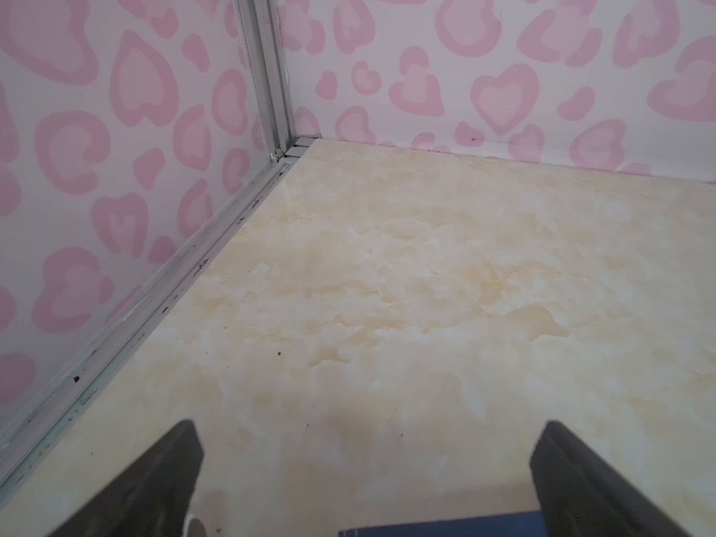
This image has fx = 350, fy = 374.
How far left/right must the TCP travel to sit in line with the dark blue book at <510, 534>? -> Right 0.064 m.
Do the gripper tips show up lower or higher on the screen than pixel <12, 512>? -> Higher.
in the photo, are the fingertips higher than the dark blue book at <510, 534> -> Yes.
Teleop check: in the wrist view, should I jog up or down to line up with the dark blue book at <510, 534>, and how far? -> Down 0.087 m.
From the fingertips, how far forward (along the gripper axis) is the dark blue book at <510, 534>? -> 0.020 m.
